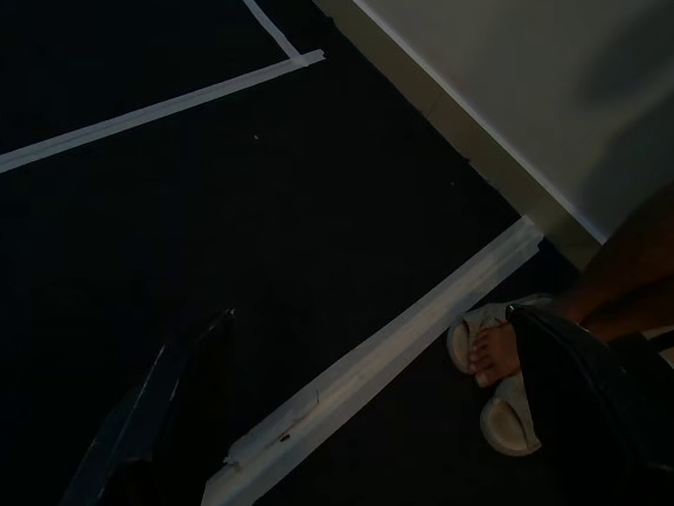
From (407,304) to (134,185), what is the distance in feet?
1.868

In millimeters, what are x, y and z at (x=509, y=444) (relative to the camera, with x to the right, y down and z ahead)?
(299, 332, 827)

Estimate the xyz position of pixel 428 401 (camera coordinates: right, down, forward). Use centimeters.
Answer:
(16.2, 26.3, 84.5)

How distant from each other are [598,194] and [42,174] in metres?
1.078

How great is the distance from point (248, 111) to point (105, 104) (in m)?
0.292

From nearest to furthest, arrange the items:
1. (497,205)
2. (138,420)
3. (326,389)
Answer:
(138,420), (326,389), (497,205)

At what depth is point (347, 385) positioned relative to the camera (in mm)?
821

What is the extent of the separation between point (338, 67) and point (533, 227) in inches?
24.46

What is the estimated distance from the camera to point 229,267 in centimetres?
86.6

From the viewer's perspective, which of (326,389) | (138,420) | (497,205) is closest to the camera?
(138,420)

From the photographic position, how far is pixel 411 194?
106.1 cm

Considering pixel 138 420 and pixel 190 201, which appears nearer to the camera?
pixel 138 420

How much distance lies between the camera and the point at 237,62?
1.112 metres

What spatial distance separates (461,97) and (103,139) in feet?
2.575

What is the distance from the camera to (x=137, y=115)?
3.165 feet

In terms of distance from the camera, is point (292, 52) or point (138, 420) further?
point (292, 52)

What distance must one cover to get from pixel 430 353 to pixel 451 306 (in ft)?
0.374

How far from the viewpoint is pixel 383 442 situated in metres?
0.794

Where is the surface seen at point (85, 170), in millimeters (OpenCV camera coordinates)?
(-472, -156, 879)

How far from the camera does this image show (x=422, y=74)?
1.136 meters

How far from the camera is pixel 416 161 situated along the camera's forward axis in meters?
1.112

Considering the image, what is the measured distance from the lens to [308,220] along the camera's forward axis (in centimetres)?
95.5

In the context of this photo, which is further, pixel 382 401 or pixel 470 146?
pixel 470 146
